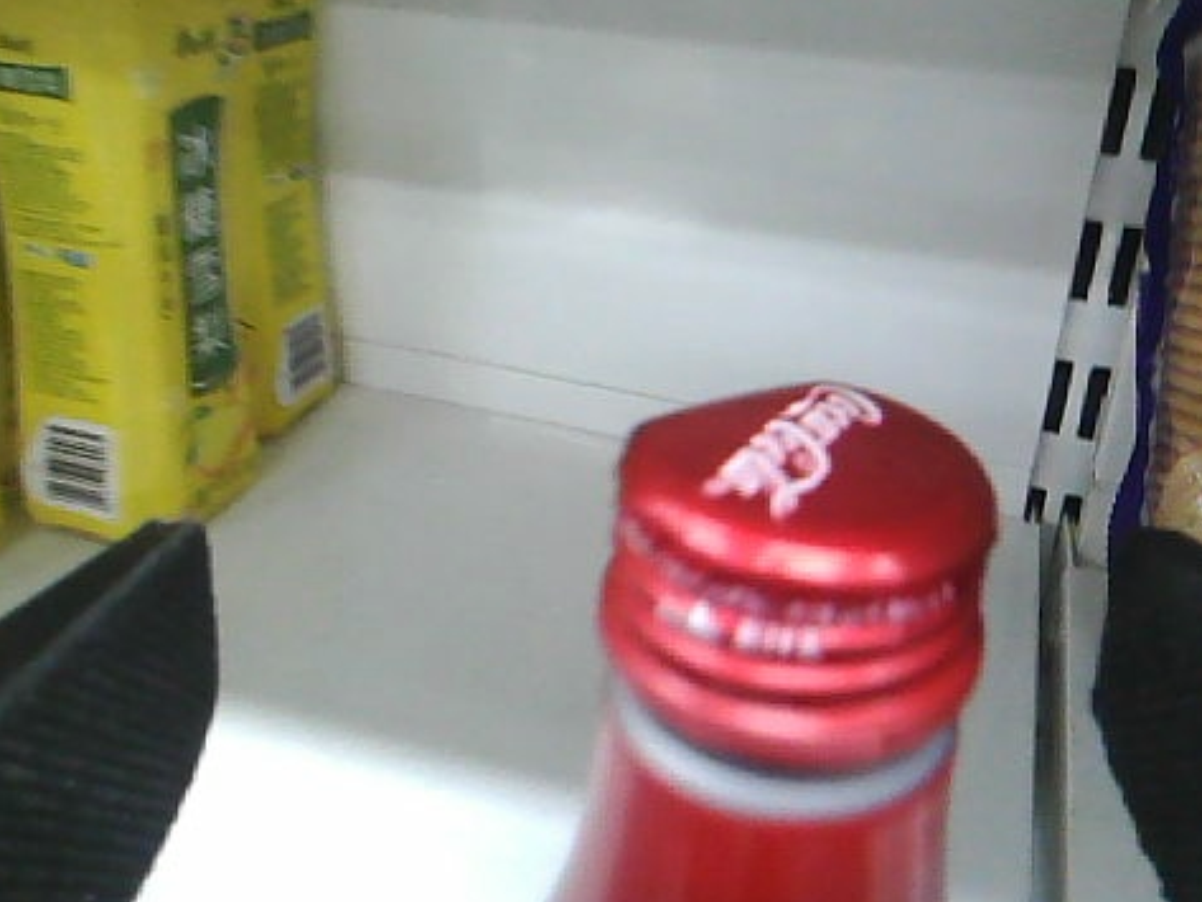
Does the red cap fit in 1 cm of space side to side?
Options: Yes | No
No
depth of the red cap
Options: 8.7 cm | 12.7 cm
8.7 cm
